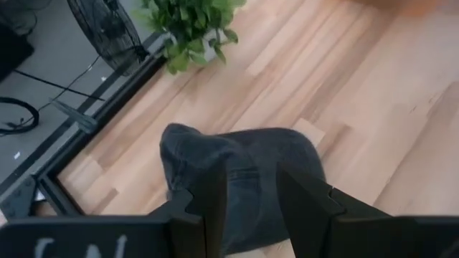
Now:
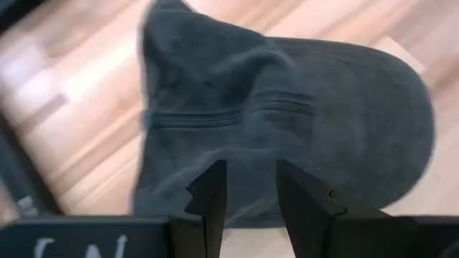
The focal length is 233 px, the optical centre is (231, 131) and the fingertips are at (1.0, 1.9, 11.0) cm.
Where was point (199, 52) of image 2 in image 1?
[193, 155]
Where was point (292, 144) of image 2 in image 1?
[250, 198]
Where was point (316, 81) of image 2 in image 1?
[258, 157]
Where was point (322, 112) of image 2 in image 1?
[262, 176]
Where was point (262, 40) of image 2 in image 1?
[226, 142]
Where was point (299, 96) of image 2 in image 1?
[248, 171]
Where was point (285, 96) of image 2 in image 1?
[241, 172]
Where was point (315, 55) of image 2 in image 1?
[257, 142]
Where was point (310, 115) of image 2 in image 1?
[257, 177]
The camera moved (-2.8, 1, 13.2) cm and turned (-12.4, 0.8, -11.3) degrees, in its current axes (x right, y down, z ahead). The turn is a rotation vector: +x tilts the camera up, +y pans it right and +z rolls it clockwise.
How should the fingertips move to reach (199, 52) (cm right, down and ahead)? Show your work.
In image 1: (193, 155)
Lens distortion: small
With the camera's turn undone = (193, 155) rotated by (12.4, -0.8, 11.3) degrees = (190, 96)
Parallax in y = 96 − 52 = 44 px
Pixels from centre = 96 − 131 = -35 px
Depth = (focal length × move down − pixels from centre × move ahead) / parallax = (233 × 1 − (-35) × 13.2) / 44 = (233 − (-462)) / 44 = 695 / 44 = 15.8 cm
Right of the camera = (x − centre x) × depth / focal length = (199 − 231) × 15.8 / 233 = -2.2 cm
Down from the camera = (y − centre y) × depth / focal length = (52 − 131) × 15.8 / 233 = -5.4 cm
Offset = (right, down, depth) − fingertips = (-2.2, -5.4, 15.8) − (1.0, 1.9, 11.0) = (-3.2, -7.3, 4.8) cm
Between the fingers? no
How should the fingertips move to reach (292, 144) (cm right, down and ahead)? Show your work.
In image 1: (250, 198)
Lens distortion: small
With the camera's turn undone = (250, 198) rotated by (12.4, -0.8, 11.3) degrees = (238, 148)
Parallax in x = 238 − 292 = -54 px
Pixels from centre = 238 − 231 = 7 px
Depth = (focal length × move right − pixels from centre × move ahead) / parallax = (233 × (-2.8) − 7 × 13.2) / (-54) = (-652.4 − 92.4) / (-54) = -744.8 / (-54) = 13.8 cm
Right of the camera = (x − centre x) × depth / focal length = (292 − 231) × 13.8 / 233 = 3.6 cm
Down from the camera = (y − centre y) × depth / focal length = (144 − 131) × 13.8 / 233 = 0.8 cm
Offset = (right, down, depth) − fingertips = (3.6, 0.8, 13.8) − (1.0, 1.9, 11.0) = (2.6, -1.1, 2.8) cm
Between the fingers? no
